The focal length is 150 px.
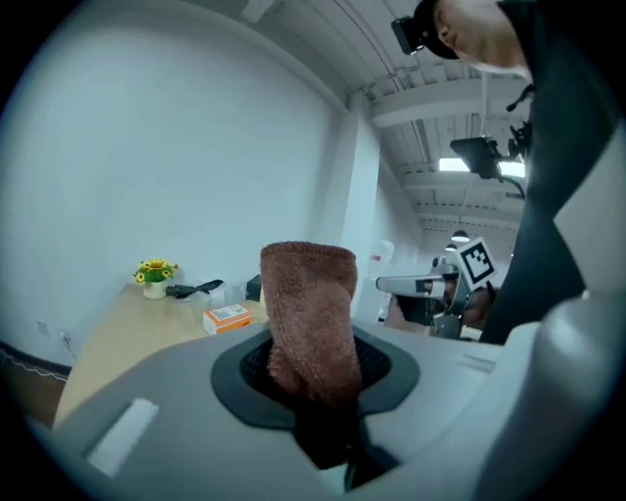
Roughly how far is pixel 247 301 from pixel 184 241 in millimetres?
476

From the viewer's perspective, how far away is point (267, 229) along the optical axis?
0.981 m

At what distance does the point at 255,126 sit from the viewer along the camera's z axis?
2.534 ft

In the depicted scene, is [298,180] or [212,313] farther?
[298,180]

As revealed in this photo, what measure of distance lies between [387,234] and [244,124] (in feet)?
8.406

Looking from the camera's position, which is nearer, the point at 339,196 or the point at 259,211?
the point at 259,211

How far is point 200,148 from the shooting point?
59.3cm

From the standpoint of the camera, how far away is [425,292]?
180 mm

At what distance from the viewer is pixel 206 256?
0.734 metres

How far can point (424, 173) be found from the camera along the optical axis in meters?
2.240

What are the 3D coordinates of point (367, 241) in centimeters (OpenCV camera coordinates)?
(57.6, -6.5, 149.9)

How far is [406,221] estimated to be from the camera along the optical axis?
3211mm

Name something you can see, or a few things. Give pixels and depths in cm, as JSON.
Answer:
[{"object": "cloth", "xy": [311, 322], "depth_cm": 7.6}]

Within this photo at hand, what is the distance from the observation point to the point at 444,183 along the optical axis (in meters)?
2.000

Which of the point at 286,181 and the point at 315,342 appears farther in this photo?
the point at 286,181

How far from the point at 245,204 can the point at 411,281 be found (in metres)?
0.919

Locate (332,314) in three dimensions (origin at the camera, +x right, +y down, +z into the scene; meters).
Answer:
(0.011, 0.039, 0.081)

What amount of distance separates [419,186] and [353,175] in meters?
2.085
